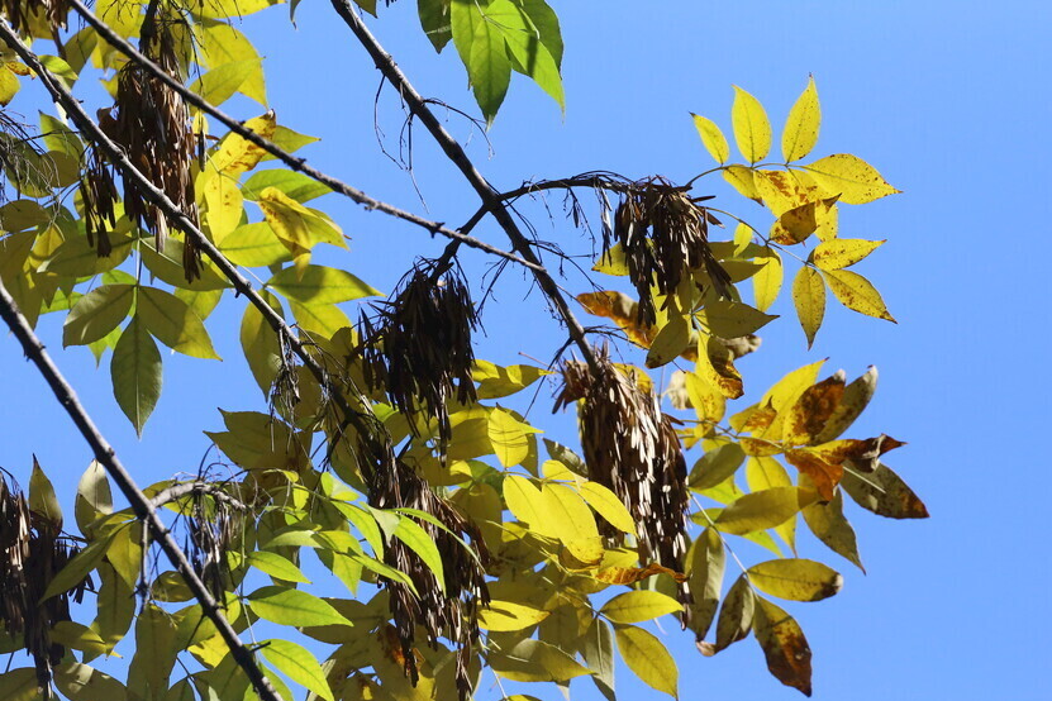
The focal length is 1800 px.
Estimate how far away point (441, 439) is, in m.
1.113
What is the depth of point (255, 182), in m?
1.177
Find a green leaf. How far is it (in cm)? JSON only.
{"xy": [151, 666], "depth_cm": 111.8}
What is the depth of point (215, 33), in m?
1.264
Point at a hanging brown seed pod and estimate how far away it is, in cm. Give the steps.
Location: (156, 137)
Edges: (158, 14), (186, 276)
Span in the image = √((186 - 158)² + (276 - 14)²) = 263 px
Real span ≈ 16.3 cm
Distance from the camera = focal length × real span / span in the image = 1800 × 16.3 / 263 = 111.6 cm
